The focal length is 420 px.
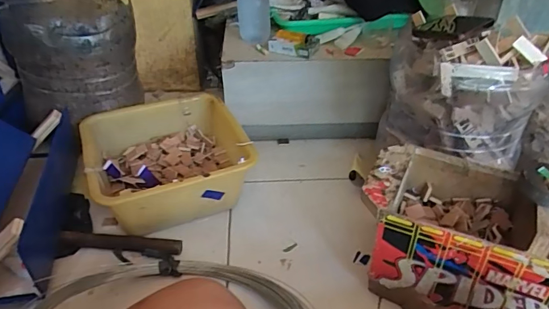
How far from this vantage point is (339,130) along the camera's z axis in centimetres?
95.1

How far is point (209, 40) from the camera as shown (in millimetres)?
1124

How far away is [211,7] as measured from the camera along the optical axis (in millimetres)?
1037

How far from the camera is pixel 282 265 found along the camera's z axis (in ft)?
2.258

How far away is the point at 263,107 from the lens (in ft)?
2.975

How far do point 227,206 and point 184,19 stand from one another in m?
0.500

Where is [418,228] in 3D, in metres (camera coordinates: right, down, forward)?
(0.178, 0.091, 0.523)

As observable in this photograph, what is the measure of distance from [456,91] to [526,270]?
27.8 centimetres

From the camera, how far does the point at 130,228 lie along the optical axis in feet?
2.341

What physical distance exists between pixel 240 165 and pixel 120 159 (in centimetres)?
28.3

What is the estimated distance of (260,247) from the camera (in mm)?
714

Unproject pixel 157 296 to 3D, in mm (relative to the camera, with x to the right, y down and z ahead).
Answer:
(-129, 157, 468)

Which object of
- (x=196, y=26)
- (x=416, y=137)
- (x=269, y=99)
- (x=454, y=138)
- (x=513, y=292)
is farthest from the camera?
(x=196, y=26)

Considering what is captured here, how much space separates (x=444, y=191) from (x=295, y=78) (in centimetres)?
37.2

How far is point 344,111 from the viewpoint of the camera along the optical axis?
3.023 ft

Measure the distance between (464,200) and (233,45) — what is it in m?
0.541

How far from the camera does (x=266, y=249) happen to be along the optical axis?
0.711 meters

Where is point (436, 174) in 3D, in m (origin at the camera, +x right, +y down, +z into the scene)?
(0.251, 0.031, 0.659)

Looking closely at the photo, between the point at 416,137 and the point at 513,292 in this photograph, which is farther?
the point at 416,137

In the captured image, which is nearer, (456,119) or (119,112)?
(456,119)

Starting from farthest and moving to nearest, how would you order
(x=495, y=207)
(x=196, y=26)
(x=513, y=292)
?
1. (x=196, y=26)
2. (x=495, y=207)
3. (x=513, y=292)

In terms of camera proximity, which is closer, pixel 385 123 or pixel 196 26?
pixel 385 123

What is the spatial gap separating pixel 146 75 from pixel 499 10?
898mm
